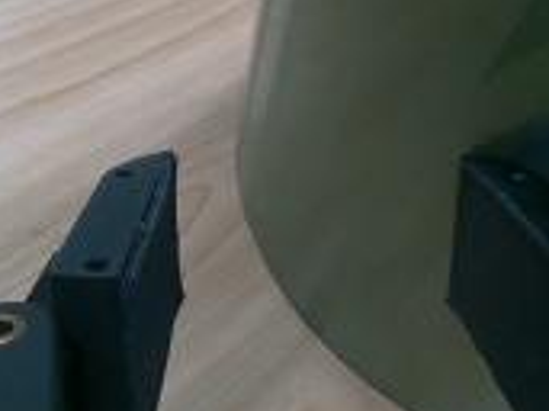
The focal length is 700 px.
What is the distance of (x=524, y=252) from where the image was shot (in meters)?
0.08

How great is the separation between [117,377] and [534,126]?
6.1 cm

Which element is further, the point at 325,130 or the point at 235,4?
the point at 235,4

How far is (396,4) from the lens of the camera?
0.10 m

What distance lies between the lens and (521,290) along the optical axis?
0.274ft

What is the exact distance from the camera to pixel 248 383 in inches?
6.29

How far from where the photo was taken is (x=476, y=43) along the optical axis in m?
0.11

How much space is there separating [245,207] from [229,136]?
0.091ft

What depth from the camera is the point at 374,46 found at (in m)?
0.10

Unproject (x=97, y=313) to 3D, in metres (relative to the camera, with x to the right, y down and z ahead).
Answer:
(-0.019, 0.011, 0.073)

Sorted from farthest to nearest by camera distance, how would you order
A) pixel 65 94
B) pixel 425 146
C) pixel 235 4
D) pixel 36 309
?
pixel 235 4
pixel 65 94
pixel 425 146
pixel 36 309

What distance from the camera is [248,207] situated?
0.18 meters

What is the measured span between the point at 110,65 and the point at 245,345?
95mm

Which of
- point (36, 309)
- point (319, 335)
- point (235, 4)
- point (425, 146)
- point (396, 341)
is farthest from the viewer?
point (235, 4)

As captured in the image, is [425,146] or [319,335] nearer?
[425,146]

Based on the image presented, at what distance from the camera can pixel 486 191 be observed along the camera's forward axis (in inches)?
3.64

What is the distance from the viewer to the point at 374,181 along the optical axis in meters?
0.12

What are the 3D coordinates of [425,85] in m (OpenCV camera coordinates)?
(0.021, -0.017, 0.098)

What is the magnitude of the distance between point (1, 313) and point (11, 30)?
0.16 m

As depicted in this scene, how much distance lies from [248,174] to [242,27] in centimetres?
7.4

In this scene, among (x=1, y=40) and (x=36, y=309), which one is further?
(x=1, y=40)

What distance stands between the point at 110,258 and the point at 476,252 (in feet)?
0.16

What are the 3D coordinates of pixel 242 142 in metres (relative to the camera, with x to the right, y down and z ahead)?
(-0.009, -0.017, 0.185)
